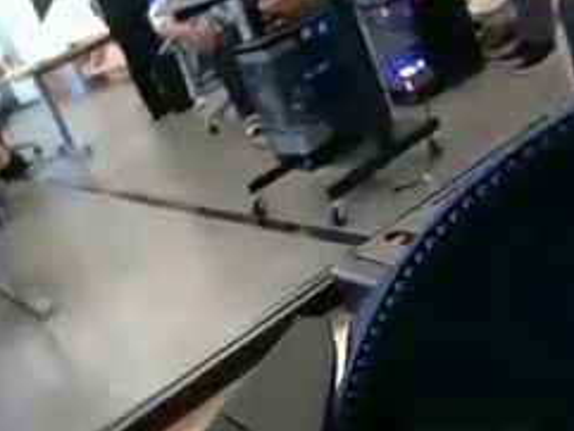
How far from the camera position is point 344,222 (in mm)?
2829

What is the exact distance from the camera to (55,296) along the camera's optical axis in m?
3.294

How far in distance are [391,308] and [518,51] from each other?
150.34 inches

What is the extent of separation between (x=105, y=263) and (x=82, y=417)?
1186mm

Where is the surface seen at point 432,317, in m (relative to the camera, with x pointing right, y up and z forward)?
(0.018, -0.013, 0.098)

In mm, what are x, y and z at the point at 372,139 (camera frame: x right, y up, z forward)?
(342, 305, 3116)

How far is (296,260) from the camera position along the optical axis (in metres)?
2.735

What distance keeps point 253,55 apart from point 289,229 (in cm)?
70.0

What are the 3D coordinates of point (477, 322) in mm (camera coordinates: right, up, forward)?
(25, -14, 102)

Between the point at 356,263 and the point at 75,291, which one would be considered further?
the point at 75,291

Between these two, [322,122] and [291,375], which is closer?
[291,375]

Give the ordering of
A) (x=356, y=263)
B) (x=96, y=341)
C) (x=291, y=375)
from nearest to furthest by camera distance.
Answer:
(x=291, y=375)
(x=356, y=263)
(x=96, y=341)

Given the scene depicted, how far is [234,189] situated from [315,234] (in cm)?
78.9

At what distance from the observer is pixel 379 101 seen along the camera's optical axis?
3.052 metres

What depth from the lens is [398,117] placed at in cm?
329.0

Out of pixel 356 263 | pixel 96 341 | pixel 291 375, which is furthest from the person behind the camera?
pixel 96 341

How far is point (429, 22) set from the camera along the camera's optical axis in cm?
354.6

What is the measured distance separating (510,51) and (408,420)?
386.3 centimetres

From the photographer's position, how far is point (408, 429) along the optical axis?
0.074 m

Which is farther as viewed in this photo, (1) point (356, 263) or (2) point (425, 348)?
(1) point (356, 263)

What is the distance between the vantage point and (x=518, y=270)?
0.338ft

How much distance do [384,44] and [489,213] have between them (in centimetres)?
350.9

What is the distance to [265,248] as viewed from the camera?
2916 mm
